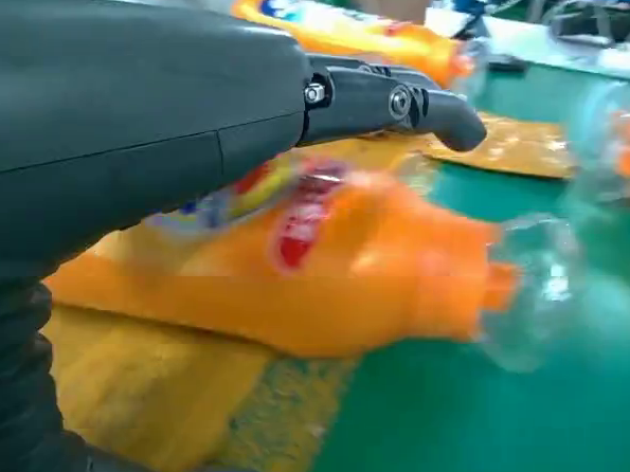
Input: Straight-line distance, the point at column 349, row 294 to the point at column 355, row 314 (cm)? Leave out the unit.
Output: 0.7
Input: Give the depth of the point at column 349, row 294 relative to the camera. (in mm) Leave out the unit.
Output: 150
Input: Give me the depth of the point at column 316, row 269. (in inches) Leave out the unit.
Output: 6.0
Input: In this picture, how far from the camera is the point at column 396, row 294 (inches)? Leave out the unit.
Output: 5.9
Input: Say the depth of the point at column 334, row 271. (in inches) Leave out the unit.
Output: 5.9
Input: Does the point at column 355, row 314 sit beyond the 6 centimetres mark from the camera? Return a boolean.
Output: True
